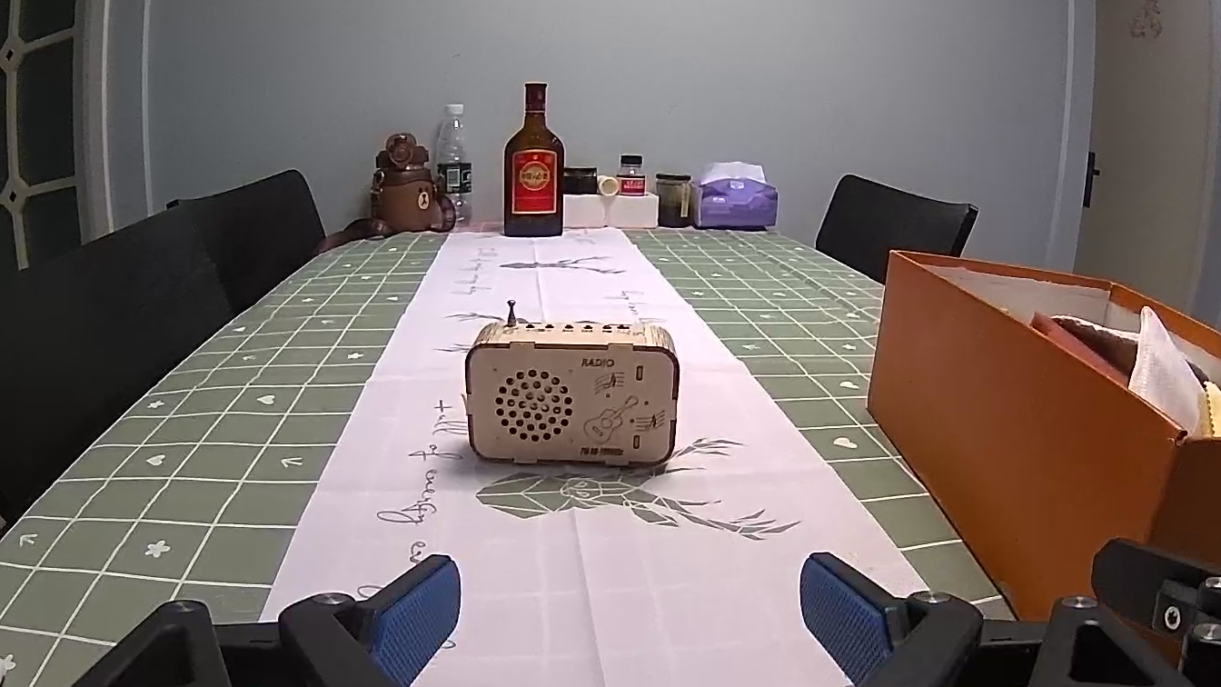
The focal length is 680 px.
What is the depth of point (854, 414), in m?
0.474
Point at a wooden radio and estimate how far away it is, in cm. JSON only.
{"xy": [571, 393], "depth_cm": 36.8}
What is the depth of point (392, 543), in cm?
30.7
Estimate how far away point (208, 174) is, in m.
1.092
